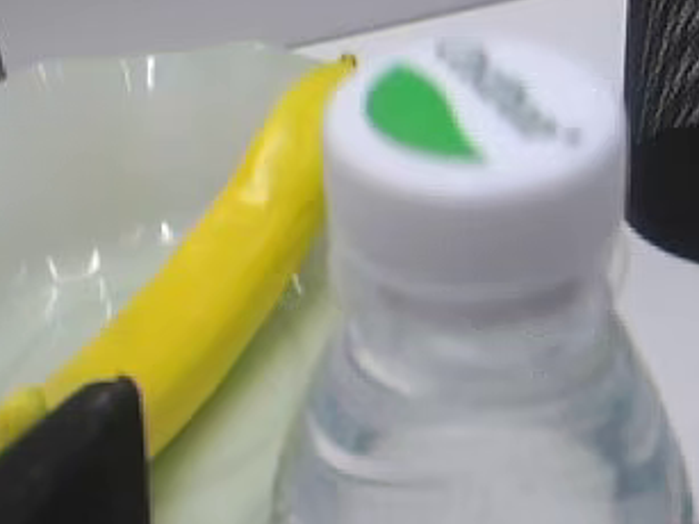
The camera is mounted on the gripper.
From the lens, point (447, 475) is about 12.3 centimeters away.
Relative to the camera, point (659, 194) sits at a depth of 35.9 centimeters.
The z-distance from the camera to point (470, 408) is 11.9 centimeters.
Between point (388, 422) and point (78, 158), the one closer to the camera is point (388, 422).
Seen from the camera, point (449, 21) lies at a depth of 50.4 centimeters.
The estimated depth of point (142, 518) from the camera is 12.3 centimeters.
